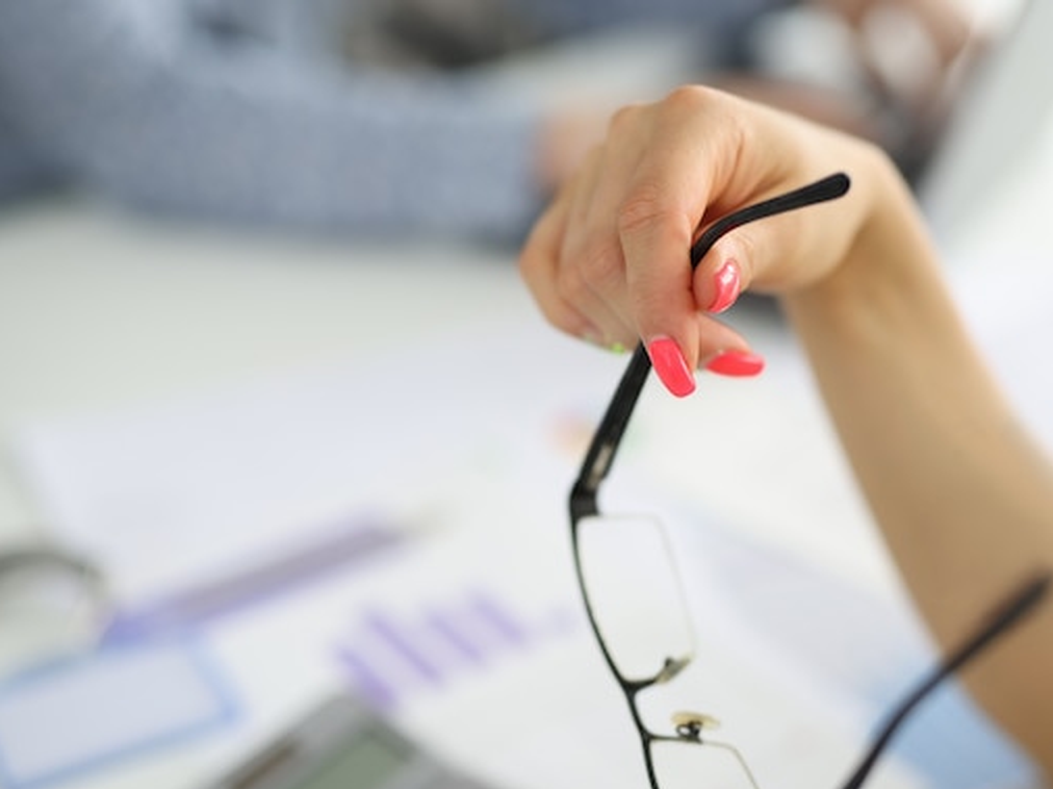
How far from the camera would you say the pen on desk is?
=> 32 inches
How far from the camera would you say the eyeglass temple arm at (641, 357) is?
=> 23 inches
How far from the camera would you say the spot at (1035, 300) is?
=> 42 inches
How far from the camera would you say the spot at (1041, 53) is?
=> 38 inches
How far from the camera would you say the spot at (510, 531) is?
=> 33 inches
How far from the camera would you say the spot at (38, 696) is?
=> 29 inches
